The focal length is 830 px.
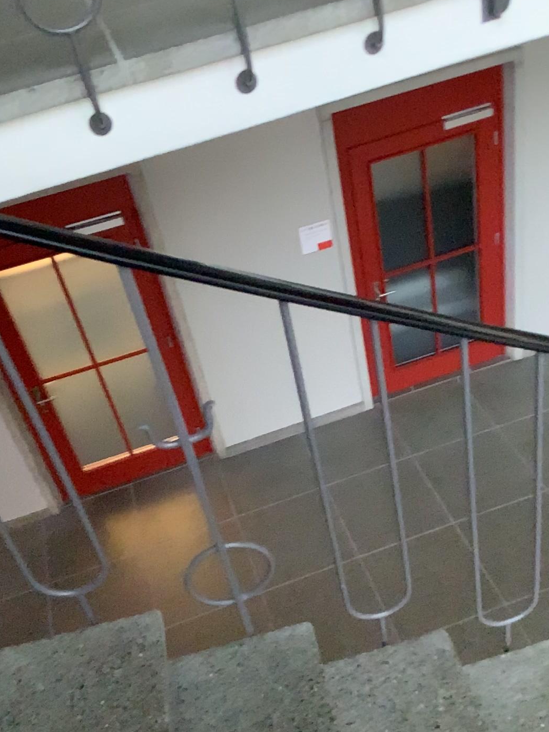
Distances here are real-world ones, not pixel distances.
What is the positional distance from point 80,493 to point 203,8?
1.14 metres

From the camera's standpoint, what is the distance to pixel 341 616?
71.1 inches

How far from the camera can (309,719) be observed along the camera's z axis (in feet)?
5.14

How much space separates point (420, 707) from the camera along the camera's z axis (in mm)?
1717

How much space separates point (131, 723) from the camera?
1.46 meters

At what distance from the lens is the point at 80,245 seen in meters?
1.18

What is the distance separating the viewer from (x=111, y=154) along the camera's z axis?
176 cm

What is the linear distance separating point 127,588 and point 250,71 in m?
1.09

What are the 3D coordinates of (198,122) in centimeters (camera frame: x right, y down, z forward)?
(-16, -52, 179)

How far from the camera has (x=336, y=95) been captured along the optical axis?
1860 mm

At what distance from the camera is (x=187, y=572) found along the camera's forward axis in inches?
64.0

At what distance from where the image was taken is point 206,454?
147cm

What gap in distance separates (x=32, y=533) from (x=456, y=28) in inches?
53.6

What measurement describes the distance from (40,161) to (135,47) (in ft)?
1.01

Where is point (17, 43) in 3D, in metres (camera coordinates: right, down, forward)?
(-0.57, -0.72, 1.86)

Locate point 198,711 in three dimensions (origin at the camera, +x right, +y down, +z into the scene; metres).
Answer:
(-0.15, 0.67, 1.62)
